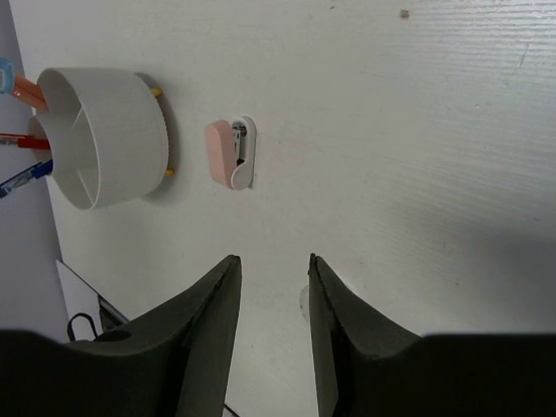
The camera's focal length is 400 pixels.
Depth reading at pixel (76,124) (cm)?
39.9 cm

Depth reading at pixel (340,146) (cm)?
30.3 cm

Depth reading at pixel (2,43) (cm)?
70.9 cm

